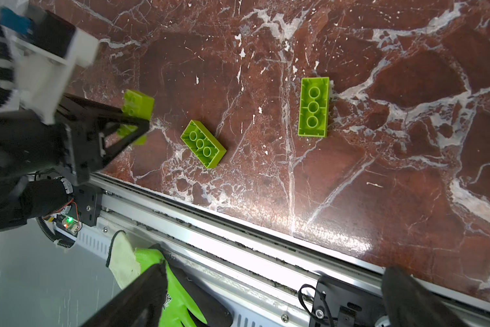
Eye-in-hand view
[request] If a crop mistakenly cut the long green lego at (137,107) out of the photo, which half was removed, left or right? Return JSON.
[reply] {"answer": "left"}
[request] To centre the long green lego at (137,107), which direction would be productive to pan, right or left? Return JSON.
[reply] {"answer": "left"}
